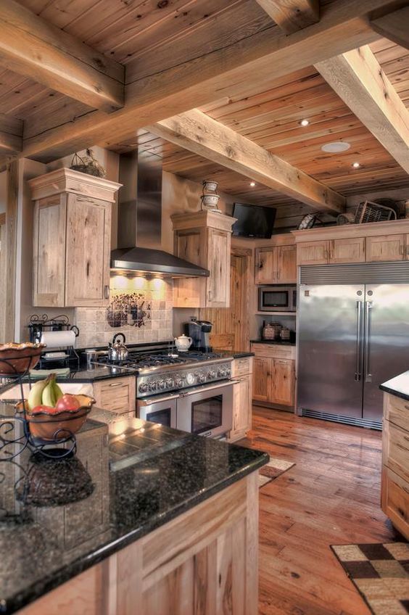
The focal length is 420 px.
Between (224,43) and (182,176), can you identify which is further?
(182,176)

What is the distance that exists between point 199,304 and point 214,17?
269cm

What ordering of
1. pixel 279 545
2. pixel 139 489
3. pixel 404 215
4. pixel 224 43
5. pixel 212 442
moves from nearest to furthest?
pixel 139 489 < pixel 212 442 < pixel 224 43 < pixel 279 545 < pixel 404 215

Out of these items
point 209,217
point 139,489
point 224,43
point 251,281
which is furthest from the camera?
point 251,281

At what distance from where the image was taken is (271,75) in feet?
6.89

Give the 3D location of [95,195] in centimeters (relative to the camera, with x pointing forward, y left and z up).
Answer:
(317, 83, 85)

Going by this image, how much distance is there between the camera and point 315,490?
10.3ft

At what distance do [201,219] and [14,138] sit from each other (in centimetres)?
183

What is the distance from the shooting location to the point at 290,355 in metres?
5.39

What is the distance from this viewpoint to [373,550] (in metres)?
2.39

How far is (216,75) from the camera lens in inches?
81.6

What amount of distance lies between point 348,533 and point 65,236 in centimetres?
272

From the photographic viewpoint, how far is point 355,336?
15.8ft

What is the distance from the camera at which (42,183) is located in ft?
10.3

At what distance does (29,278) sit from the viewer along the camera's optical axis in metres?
3.24

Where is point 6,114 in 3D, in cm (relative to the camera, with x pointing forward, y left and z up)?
(308, 147, 143)

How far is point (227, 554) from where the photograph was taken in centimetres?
127

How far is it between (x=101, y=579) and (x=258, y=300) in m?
5.29

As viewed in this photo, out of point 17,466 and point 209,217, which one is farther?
point 209,217

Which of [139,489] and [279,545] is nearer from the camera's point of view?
[139,489]

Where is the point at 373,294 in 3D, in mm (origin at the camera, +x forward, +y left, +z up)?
(4711, -1911, 151)

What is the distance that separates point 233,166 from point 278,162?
0.68 m

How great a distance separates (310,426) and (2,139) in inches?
164
